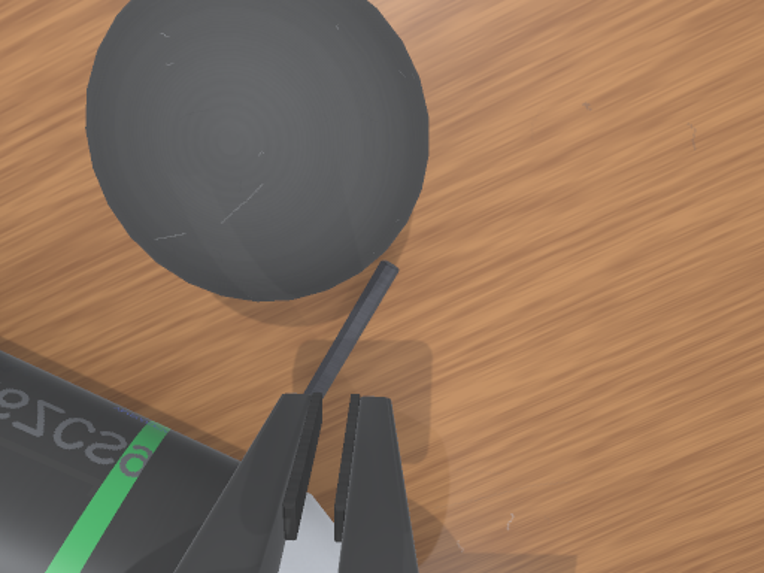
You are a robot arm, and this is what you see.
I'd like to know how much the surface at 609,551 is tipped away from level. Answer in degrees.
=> 0 degrees
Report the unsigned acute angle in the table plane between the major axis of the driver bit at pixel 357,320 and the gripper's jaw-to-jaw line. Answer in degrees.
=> 62 degrees
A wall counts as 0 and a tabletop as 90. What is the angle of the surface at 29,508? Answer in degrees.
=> 35 degrees
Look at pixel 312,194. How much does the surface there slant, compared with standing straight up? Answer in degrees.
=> 67 degrees
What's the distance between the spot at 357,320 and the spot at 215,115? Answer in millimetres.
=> 71 millimetres
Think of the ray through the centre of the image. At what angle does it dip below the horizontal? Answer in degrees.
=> 74 degrees
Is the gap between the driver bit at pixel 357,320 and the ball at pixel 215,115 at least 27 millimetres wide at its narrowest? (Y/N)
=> N
